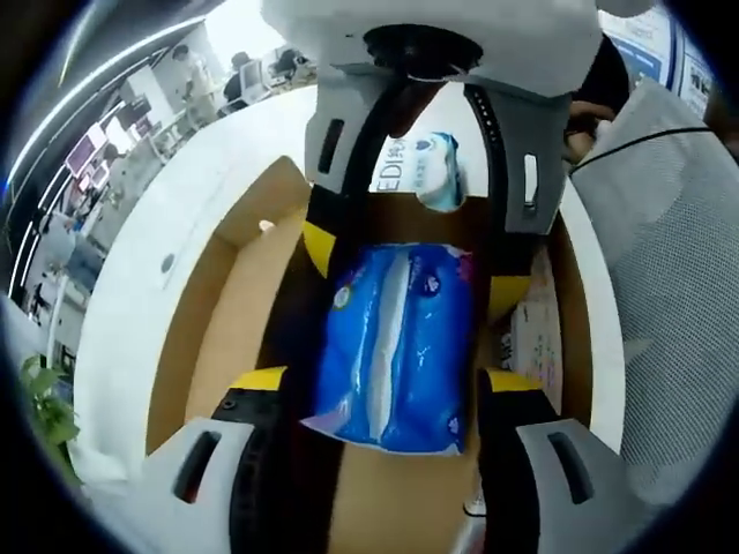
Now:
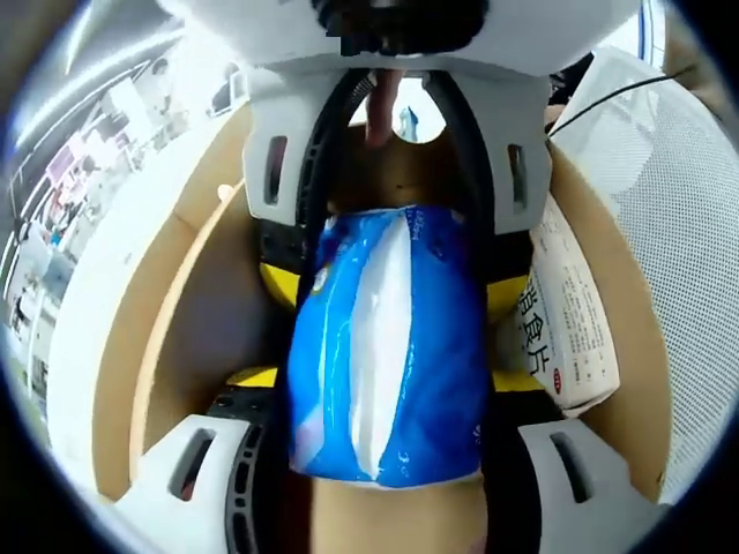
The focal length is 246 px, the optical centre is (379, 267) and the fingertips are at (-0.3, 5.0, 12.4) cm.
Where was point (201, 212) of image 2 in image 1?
[243, 236]
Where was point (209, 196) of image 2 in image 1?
[251, 226]
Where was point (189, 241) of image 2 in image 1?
[231, 262]
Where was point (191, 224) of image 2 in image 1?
[233, 244]
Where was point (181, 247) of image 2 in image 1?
[224, 267]
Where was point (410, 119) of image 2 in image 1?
[450, 143]
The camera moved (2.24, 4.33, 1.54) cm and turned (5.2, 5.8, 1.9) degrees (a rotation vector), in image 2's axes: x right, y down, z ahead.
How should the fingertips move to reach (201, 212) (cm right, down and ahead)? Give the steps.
Same point in image 1: (243, 236)
Lens distortion: too large to triangulate
Depth ≈ 17.8 cm
Right of the camera ≈ -16.5 cm
Down from the camera ≈ -5.1 cm
Offset = (right, down, depth) − fingertips = (-16.5, -5.1, 17.8) − (-0.3, 5.0, 12.4) = (-16.2, -10.1, 5.4) cm
Between the fingers? no
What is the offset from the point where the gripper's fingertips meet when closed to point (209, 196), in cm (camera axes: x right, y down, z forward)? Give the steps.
Same point in image 1: (251, 226)
Lens distortion: too large to triangulate
Depth ≈ 16.7 cm
Right of the camera ≈ -14.7 cm
Down from the camera ≈ -6.1 cm
Offset = (right, down, depth) − fingertips = (-14.7, -6.1, 16.7) − (-0.3, 5.0, 12.4) = (-14.4, -11.1, 4.3) cm
Between the fingers? no
